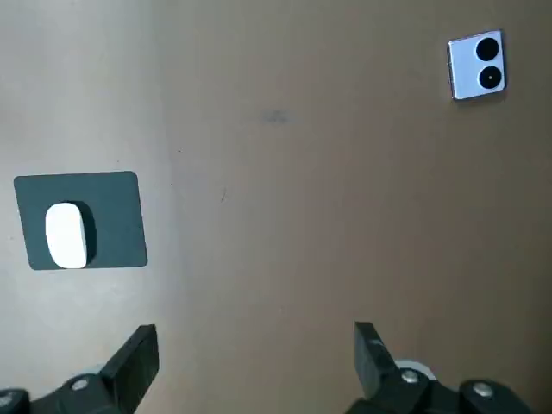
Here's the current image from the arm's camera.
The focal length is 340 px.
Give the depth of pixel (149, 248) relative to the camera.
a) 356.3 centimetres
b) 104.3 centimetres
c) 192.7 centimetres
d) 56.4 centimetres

d

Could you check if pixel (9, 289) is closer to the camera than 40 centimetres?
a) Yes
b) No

b

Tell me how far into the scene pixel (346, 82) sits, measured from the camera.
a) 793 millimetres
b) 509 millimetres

b

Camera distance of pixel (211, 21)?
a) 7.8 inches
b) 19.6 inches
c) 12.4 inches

b

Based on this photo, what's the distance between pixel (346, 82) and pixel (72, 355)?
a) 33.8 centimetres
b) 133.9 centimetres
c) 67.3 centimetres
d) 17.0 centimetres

c

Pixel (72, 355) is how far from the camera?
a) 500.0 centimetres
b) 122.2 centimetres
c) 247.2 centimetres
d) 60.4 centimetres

d

